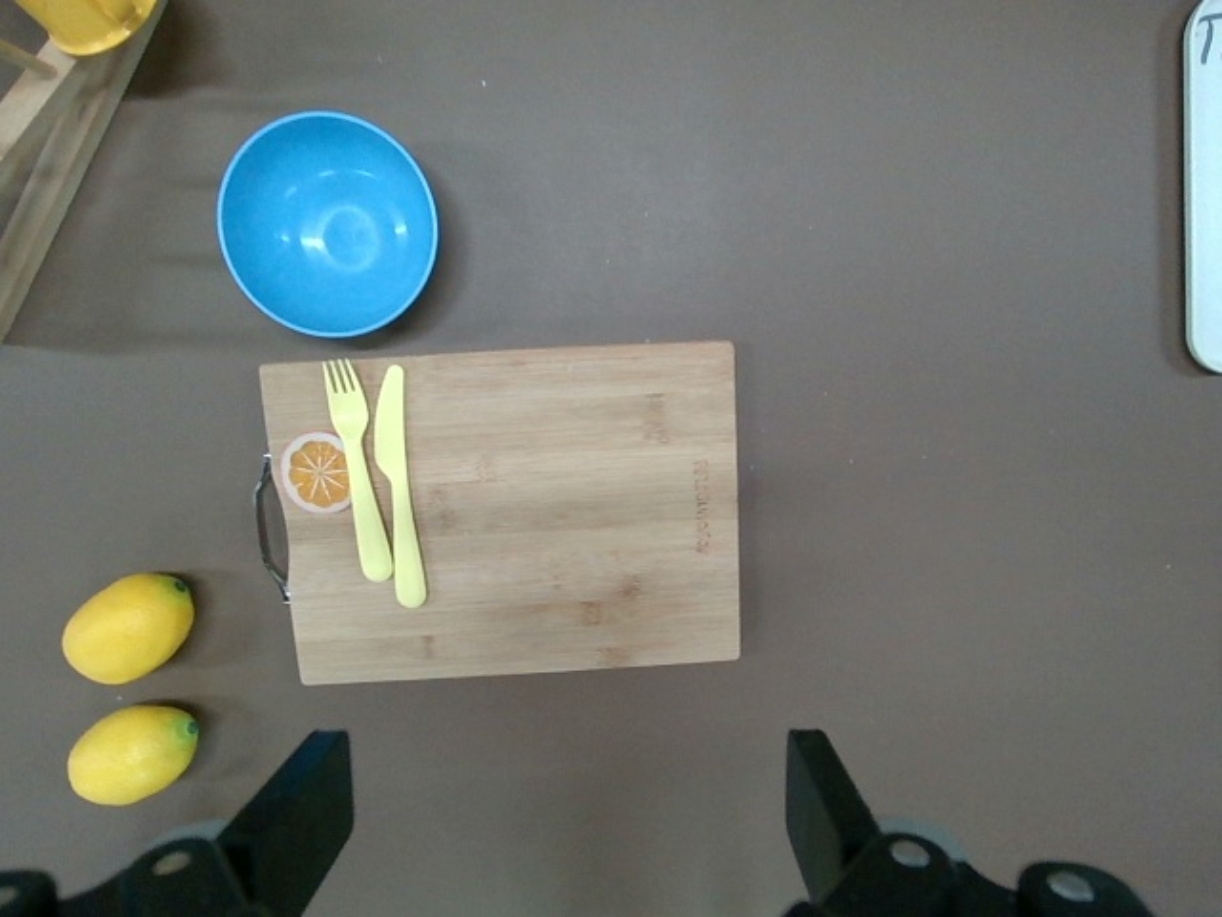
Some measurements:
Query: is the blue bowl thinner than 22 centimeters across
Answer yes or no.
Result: Yes.
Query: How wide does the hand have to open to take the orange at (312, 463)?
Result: About 4.6 centimeters.
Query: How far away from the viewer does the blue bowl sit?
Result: About 48.8 centimeters.
